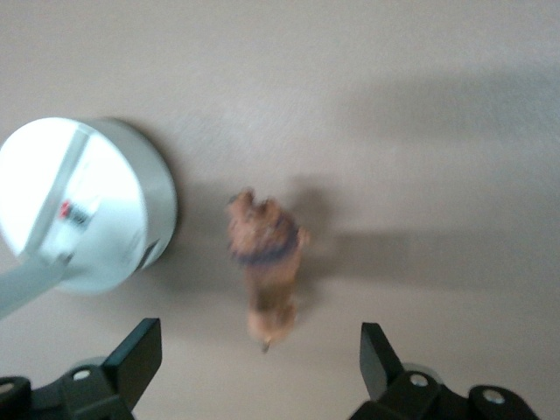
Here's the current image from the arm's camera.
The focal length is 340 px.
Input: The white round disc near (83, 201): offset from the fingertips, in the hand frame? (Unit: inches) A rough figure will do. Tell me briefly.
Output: That's 5 in to the left, 3 in up and 3 in forward.
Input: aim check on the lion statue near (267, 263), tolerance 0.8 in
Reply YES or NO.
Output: NO.
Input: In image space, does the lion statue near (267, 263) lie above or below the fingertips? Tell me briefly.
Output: The lion statue near (267, 263) appears above the fingertips in the 2D image.
